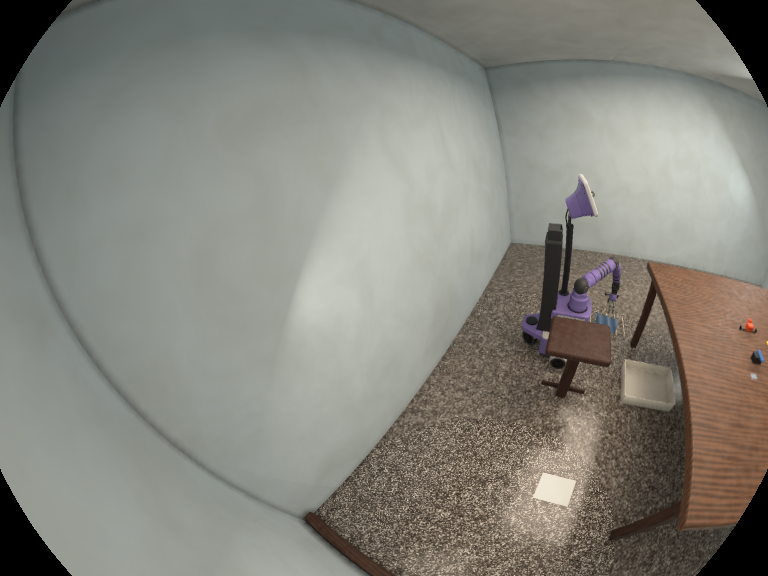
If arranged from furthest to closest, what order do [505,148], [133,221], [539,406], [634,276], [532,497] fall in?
1. [505,148]
2. [634,276]
3. [539,406]
4. [532,497]
5. [133,221]

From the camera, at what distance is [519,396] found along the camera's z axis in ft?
5.02

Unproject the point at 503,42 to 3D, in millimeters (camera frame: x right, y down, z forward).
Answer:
(1166, -2395, 1468)

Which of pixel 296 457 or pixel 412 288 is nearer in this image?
pixel 296 457

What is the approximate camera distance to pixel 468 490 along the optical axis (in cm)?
108.6

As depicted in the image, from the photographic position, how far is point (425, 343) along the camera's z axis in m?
1.81

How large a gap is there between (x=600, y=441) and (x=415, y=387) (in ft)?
4.62

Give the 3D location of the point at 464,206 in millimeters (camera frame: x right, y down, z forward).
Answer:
(689, -698, 2042)

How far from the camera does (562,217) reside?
9.449 feet

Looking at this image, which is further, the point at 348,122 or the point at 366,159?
the point at 366,159

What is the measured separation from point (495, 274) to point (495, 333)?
1.08m

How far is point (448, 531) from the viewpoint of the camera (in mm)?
897

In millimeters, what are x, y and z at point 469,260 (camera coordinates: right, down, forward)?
(788, -253, 2261)

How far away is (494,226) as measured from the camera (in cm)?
281.3

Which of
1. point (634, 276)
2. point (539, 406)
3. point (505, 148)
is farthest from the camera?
point (505, 148)

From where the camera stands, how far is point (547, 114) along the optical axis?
2.25m

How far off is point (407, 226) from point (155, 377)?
1.39m

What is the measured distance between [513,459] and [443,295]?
127.8cm

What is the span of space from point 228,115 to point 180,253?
1.556ft

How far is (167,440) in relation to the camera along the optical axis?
1.787 feet

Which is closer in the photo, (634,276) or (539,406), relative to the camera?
(539,406)

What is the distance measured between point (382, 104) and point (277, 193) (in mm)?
806

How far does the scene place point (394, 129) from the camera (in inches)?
48.35
